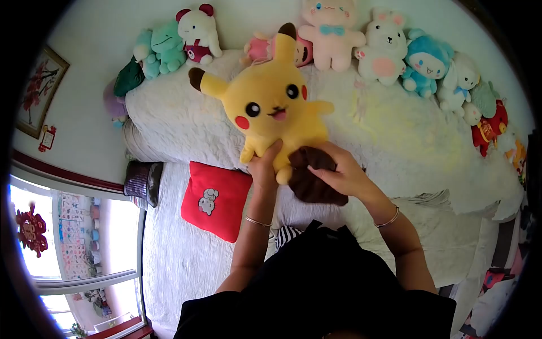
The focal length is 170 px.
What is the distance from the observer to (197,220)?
853mm

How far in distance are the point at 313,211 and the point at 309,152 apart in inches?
25.95

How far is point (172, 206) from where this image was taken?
0.964 m

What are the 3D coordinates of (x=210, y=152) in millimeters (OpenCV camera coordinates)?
(-302, -95, 749)

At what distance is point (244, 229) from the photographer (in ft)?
1.230

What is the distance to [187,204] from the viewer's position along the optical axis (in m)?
0.876

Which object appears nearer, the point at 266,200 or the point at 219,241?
the point at 266,200

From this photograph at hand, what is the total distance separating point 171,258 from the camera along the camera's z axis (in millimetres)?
893

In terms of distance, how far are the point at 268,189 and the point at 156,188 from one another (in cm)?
103.7

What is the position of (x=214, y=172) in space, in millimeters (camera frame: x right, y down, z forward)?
(-324, -4, 867)

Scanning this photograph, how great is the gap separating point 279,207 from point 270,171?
625 mm

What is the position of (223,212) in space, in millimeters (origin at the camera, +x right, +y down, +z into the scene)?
(-258, 190, 815)

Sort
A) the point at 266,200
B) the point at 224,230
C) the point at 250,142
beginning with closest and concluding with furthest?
the point at 250,142 < the point at 266,200 < the point at 224,230

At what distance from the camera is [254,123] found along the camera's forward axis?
0.265 meters

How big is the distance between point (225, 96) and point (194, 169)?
761 mm

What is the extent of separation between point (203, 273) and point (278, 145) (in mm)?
942

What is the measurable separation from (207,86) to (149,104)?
56.9 cm

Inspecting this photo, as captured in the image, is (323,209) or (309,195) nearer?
(309,195)

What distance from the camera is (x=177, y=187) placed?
978mm

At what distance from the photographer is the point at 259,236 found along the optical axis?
0.364 m

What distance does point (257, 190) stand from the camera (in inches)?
13.49

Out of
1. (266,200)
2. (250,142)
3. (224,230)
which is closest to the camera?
(250,142)

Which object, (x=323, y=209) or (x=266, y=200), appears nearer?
(x=266, y=200)
